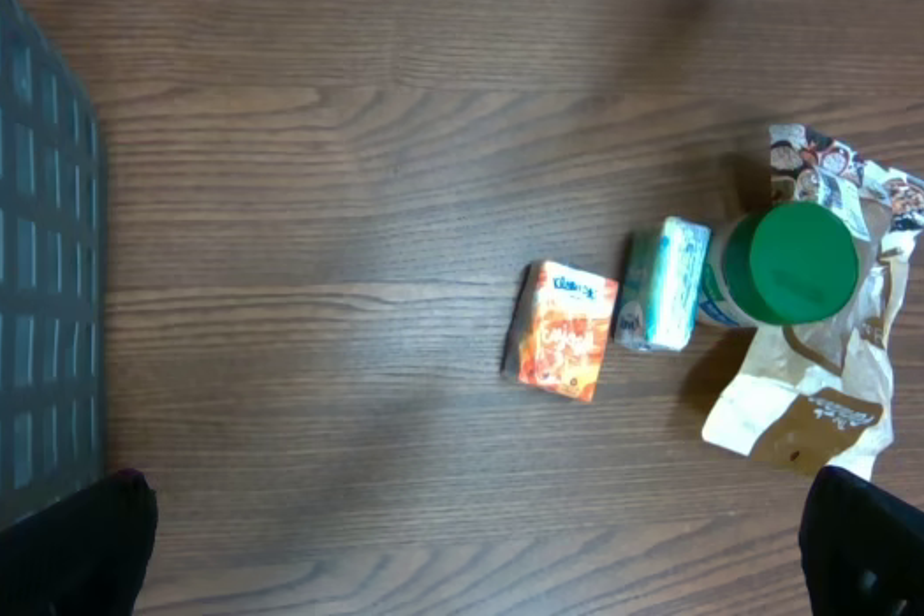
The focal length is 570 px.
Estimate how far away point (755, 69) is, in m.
0.400
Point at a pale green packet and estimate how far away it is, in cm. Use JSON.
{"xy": [669, 247], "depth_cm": 32.4}
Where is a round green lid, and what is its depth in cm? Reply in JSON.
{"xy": [791, 249], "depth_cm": 30.0}
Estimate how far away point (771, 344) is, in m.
0.336
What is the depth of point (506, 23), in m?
0.375
